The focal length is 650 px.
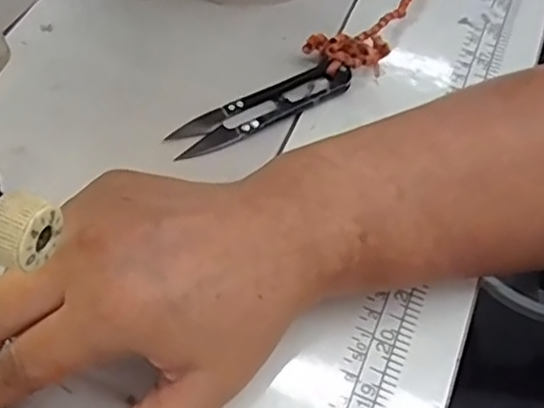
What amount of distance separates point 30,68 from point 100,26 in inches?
1.88

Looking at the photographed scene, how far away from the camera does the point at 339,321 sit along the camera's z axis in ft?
0.925

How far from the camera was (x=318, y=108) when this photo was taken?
33.9cm

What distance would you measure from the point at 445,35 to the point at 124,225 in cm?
23.0

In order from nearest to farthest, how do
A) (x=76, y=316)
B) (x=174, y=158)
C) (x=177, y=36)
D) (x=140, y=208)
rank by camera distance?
1. (x=76, y=316)
2. (x=140, y=208)
3. (x=174, y=158)
4. (x=177, y=36)

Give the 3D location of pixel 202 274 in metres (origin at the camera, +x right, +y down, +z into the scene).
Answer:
(-0.025, 0.025, 0.231)

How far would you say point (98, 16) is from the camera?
1.223 ft

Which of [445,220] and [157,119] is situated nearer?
[445,220]

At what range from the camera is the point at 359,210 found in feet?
0.820

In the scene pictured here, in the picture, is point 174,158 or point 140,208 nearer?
point 140,208

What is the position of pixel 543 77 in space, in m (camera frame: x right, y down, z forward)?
(0.120, -0.056, 0.290)

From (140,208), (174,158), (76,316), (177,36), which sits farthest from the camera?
(177,36)

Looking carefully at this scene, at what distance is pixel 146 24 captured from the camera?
0.371 meters

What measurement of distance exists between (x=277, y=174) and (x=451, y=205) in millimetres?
70

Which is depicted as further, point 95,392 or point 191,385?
point 95,392

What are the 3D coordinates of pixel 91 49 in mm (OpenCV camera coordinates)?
(-104, -89, 363)

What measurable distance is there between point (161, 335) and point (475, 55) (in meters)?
0.244

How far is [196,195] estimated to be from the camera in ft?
0.840

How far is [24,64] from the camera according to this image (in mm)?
357

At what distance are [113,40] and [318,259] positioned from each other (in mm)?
197

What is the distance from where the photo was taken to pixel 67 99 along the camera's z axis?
0.350 metres

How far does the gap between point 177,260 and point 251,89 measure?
13.9 cm

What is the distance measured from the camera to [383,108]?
0.352 meters
